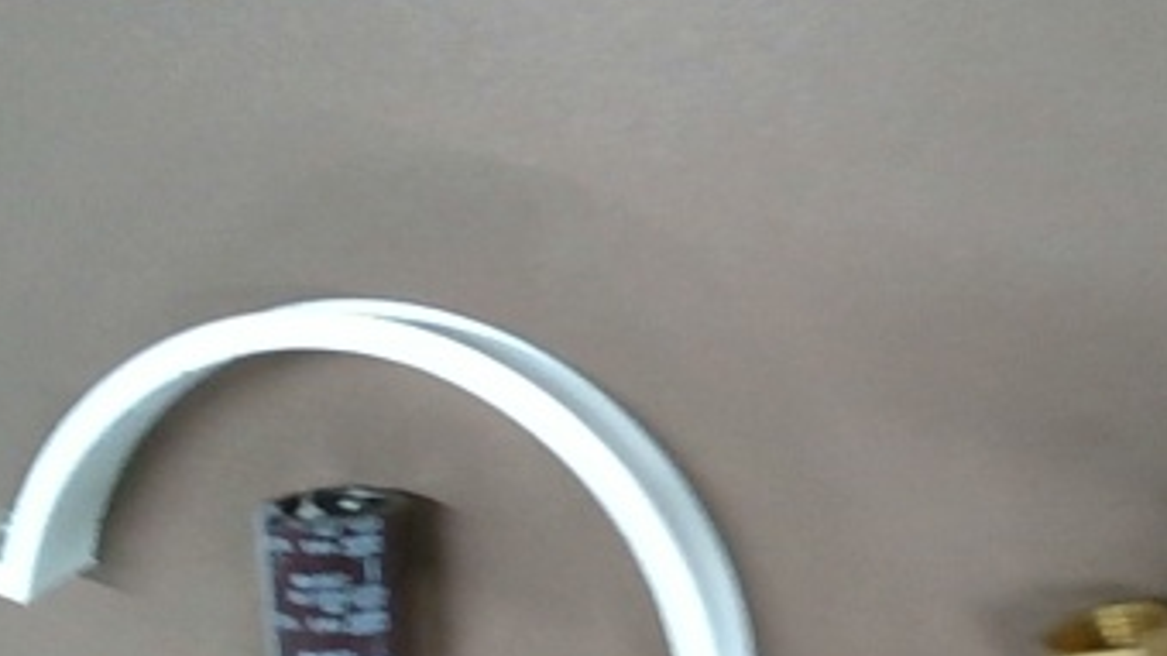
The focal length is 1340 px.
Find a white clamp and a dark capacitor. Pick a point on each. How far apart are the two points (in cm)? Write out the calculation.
White clamp: pixel (588, 413), depth ≈ 25.3 cm
Dark capacitor: pixel (341, 609), depth ≈ 26.5 cm
Difference in the image plane ≈ 6.3 cm
Depth difference = 26.5 - 25.3 = 1.2 cm
Total distance = sqrt(difference in the image plane^2 + depth difference^2) = sqrt(6.3^2 + 1.2^2) = 6.4 cm
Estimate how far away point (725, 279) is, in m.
0.254
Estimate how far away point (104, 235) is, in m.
0.283
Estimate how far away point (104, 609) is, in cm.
31.0
